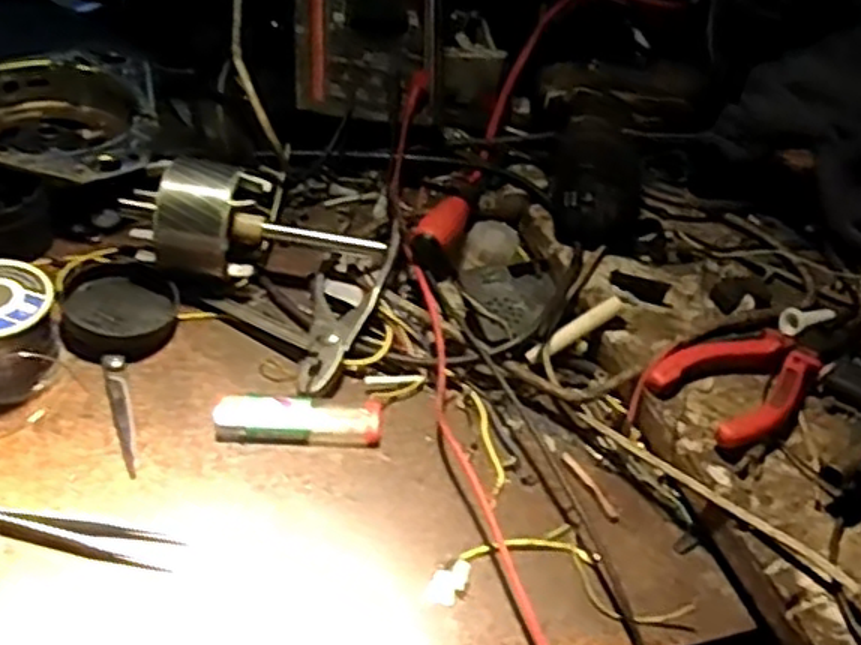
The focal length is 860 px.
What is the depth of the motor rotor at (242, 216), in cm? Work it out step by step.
Edges: (119, 199), (380, 258)
Actual span ≈ 15.1 cm
Span in pixels = √((380 - 119)² + (258 - 199)²) = 268 px
Depth = focal length · actual span / span in pixels = 860 · 15.1 / 268 = 48.5 cm
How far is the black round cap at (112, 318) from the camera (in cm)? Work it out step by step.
Edges: (61, 312), (178, 312)
Actual span ≈ 6.3 cm
Span in pixels = 178 - 61 = 117 px
Depth = focal length · actual span / span in pixels = 860 · 6.3 / 117 = 46.3 cm
